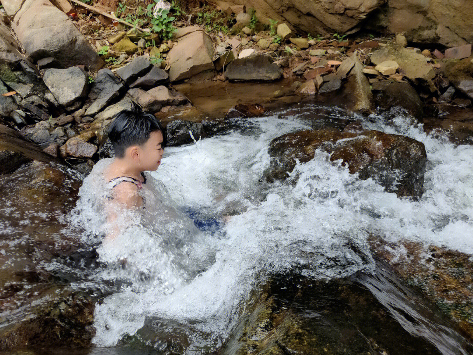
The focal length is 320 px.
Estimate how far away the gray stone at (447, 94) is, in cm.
580.1
